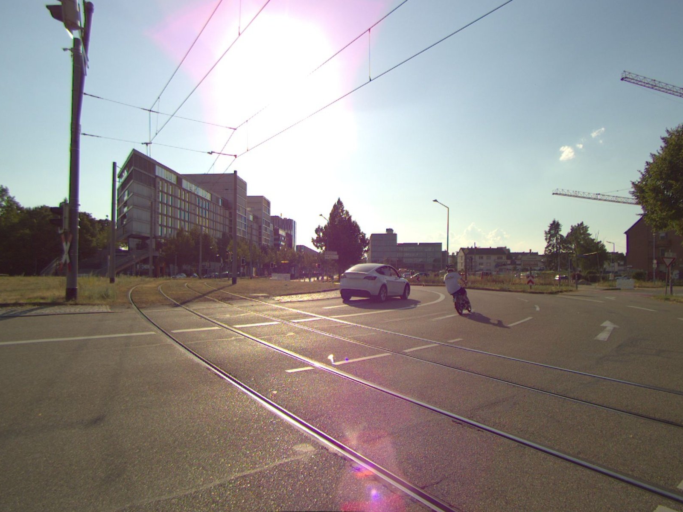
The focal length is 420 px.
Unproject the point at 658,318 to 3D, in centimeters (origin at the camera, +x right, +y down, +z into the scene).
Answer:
(1013, 192, 1402)

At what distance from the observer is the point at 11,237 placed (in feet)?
188

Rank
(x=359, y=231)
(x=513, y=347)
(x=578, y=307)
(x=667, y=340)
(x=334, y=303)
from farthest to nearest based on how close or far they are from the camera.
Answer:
1. (x=359, y=231)
2. (x=578, y=307)
3. (x=334, y=303)
4. (x=667, y=340)
5. (x=513, y=347)

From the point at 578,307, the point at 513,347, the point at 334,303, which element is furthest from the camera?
the point at 578,307

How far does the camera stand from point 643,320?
13495 millimetres

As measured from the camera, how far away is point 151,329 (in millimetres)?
8578

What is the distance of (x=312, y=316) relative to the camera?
11568 millimetres

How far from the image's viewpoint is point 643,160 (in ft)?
90.6

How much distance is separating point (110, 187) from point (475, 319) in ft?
92.4

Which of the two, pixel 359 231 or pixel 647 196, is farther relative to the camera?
pixel 359 231

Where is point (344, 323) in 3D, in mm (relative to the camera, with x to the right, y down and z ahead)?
(57, 1585, 10263)

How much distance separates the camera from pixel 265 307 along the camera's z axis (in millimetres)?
13162

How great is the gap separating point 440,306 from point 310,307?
16.7 feet

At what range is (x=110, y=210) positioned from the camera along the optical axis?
2994cm

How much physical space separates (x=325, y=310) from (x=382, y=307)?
8.13 feet

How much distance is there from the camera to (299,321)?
1065 centimetres

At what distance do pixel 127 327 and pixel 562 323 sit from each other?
36.0ft

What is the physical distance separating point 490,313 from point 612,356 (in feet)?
20.7

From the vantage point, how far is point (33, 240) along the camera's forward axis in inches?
2388

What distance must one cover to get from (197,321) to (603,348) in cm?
858

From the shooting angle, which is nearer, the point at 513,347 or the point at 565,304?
the point at 513,347

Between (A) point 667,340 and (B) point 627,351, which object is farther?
(A) point 667,340

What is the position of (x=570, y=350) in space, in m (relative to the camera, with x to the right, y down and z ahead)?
(4.26, 1.70, 8.07)
